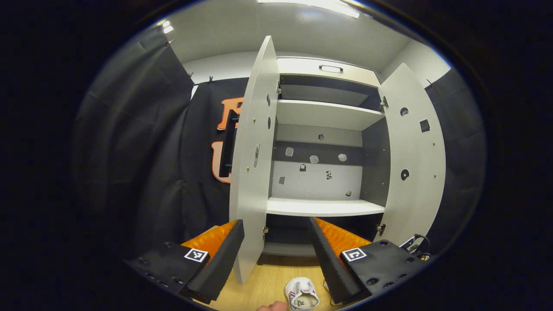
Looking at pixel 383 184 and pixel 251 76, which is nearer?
pixel 251 76

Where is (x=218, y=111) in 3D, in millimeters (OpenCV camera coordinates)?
(-462, -424, 1008)

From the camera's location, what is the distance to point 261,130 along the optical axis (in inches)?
11.54

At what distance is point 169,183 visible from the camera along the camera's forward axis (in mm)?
744

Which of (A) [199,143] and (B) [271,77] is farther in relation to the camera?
(A) [199,143]

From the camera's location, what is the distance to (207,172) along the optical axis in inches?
38.23

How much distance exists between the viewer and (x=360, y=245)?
0.241 ft

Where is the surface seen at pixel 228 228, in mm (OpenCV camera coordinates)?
(-49, 85, 122)

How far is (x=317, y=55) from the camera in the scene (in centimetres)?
143.8

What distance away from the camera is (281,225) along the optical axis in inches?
25.69

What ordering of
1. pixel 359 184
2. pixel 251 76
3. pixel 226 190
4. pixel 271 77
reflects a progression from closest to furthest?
pixel 251 76 → pixel 271 77 → pixel 359 184 → pixel 226 190

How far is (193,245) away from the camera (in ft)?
0.248

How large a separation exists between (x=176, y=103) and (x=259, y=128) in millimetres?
980

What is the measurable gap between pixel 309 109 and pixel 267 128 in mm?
296

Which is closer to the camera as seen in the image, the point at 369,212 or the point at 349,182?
the point at 369,212

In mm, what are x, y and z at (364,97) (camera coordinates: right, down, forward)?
(490, -370, 574)

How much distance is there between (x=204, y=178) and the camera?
970mm

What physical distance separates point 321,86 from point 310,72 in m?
0.109

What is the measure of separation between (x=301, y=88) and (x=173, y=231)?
1331mm

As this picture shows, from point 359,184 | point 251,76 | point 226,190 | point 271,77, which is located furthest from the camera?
point 226,190

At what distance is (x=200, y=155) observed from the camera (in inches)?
38.08

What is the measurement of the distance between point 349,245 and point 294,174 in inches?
25.13

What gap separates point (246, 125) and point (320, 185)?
1.987ft
